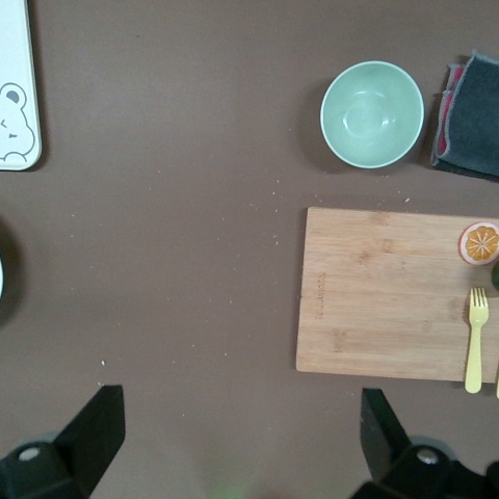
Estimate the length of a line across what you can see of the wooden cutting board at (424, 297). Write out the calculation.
Physical size: about 23.7 cm
Endpoints: (420, 378), (430, 215)
Size in the image = sqrt((430 - 420)^2 + (378 - 215)^2) = 163 px
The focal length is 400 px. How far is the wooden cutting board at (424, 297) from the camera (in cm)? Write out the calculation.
Distance from the camera = focal length * physical size / size in the image = 400 * 23.7 / 163 = 58.2 cm
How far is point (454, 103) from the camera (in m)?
0.495
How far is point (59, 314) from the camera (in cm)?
59.4
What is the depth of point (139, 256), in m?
0.570
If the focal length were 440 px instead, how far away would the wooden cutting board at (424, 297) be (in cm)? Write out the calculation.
Distance from the camera = focal length * physical size / size in the image = 440 * 23.7 / 163 = 64.0 cm
